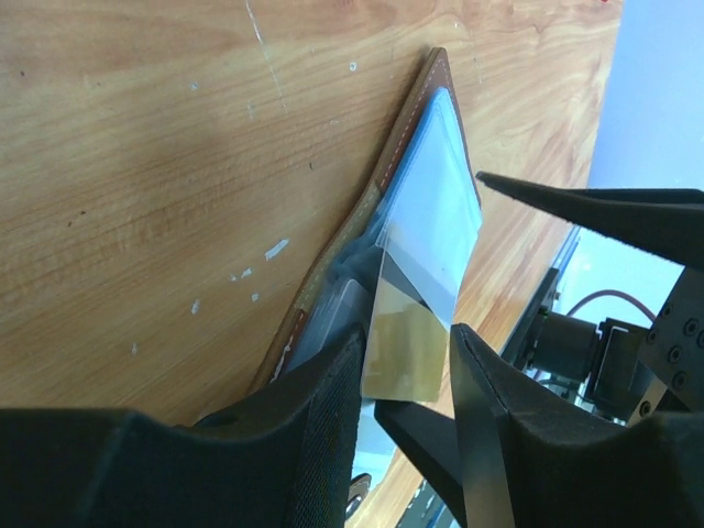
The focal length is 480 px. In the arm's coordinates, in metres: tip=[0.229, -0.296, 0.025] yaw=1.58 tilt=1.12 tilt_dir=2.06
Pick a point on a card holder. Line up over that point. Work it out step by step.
Card holder: pixel (437, 165)
Where the gripper would land: (377, 320)
Gap right in the picture ≈ 0.043 m
Gap up in the picture ≈ 0.041 m
Picture right, in the arm's axes = (cos(yaw), sin(yaw)) = (cos(1.58), sin(1.58)) = (-0.009, 1.000)
Picture up, in the arm's axes = (-sin(yaw), cos(yaw)) = (-1.000, -0.009)
Move = gap right × picture right + gap up × picture up = 0.043 × (-0.009, 1.000) + 0.041 × (-1.000, -0.009) = (-0.041, 0.043) m
Target = tip + move = (0.229, -0.296) + (-0.041, 0.043) = (0.188, -0.253) m
Distance to move = √((-0.041)² + 0.043²) = 0.059 m
Lined up already (within 0.02 m)? 0.059 ≥ 0.02, so no
